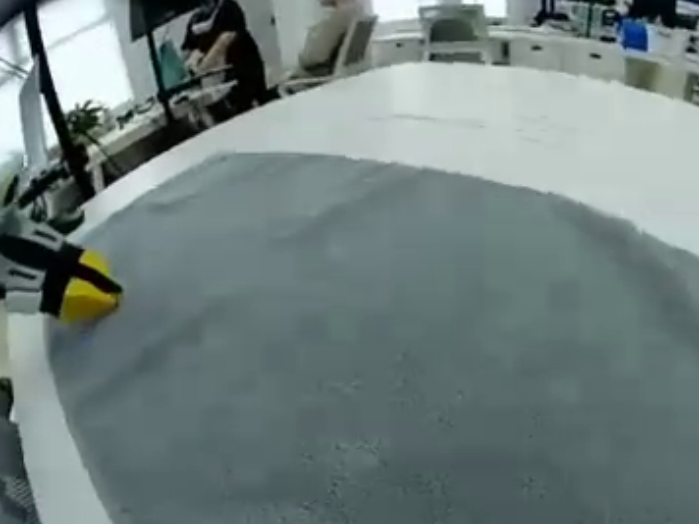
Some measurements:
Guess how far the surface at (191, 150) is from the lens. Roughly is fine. About 75 centimetres
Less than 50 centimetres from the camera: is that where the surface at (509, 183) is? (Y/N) Y
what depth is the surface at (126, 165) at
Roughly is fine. About 178 centimetres
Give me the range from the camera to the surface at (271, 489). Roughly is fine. About 15 centimetres
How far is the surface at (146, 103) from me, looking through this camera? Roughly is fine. About 239 centimetres
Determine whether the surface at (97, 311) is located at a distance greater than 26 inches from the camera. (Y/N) N
